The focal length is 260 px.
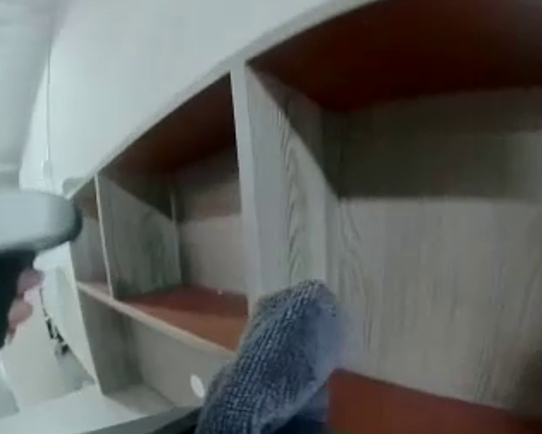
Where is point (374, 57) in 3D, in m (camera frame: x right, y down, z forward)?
(0.069, -0.107, 0.166)

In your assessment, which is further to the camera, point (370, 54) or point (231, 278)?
point (231, 278)

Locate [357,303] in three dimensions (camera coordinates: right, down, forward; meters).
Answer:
(0.095, 0.090, 0.266)

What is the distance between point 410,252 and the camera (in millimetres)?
237

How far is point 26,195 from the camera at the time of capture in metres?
0.089

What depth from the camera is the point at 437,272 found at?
0.221 meters

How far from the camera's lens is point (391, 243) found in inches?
9.72

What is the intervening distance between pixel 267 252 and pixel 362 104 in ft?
0.570

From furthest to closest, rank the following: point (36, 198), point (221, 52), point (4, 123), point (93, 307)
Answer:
point (4, 123)
point (93, 307)
point (221, 52)
point (36, 198)

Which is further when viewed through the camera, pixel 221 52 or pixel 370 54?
pixel 221 52

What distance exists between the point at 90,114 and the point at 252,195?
0.814 metres

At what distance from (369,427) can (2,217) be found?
0.280 meters

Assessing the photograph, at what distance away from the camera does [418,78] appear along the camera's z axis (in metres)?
0.190

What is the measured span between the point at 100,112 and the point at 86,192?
32.3cm

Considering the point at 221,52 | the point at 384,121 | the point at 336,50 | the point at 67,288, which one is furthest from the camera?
the point at 67,288

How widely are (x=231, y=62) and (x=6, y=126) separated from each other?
3691 mm

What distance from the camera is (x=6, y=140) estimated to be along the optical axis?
2.318 metres

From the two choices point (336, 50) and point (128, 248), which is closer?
point (336, 50)

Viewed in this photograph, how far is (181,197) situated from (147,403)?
1.754 feet

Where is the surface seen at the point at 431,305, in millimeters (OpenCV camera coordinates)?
(155, 77, 224)

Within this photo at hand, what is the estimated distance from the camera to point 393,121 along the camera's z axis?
9.45 inches

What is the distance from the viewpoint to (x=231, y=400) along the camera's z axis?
7.1 cm

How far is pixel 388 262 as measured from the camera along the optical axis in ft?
0.817
